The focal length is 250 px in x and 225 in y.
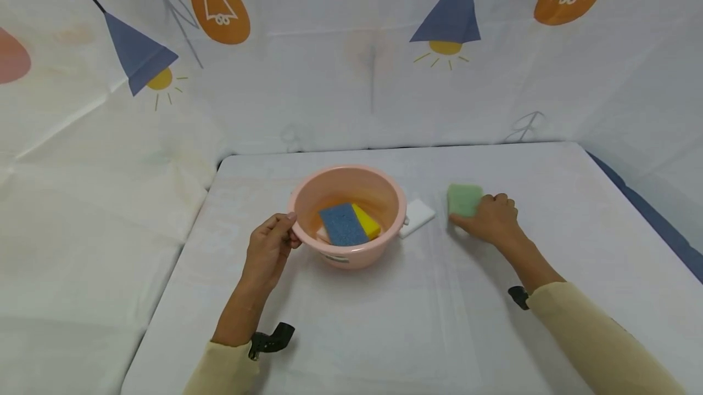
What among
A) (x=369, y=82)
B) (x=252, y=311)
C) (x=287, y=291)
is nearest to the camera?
(x=252, y=311)

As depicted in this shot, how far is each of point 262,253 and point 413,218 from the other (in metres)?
0.326

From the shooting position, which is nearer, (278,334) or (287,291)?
(278,334)

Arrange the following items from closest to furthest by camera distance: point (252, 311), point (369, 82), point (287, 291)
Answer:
point (252, 311)
point (287, 291)
point (369, 82)

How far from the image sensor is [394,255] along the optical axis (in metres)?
0.521

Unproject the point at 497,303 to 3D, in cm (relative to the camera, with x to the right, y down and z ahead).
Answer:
(26.3, 21.1, 45.4)

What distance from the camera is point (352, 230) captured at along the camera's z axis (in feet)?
1.550

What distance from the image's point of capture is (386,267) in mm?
509

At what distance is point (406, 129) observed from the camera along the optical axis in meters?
0.679

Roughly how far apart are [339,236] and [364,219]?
69 mm

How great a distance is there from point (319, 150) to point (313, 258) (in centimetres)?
36.9

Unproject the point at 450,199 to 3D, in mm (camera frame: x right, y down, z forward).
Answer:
(219, 1, 559)

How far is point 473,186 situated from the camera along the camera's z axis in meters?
0.565

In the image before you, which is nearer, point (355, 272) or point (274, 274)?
point (274, 274)

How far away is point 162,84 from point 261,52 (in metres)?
0.206

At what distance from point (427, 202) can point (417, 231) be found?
0.093 m

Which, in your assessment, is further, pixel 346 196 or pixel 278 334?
pixel 346 196

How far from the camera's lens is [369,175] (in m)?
0.508

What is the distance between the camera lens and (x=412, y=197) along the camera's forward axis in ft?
1.927

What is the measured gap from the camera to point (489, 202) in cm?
48.6

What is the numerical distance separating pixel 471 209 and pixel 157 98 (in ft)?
2.195

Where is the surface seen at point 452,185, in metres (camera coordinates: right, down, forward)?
(0.234, -0.033, 0.583)

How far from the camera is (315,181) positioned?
1.651ft
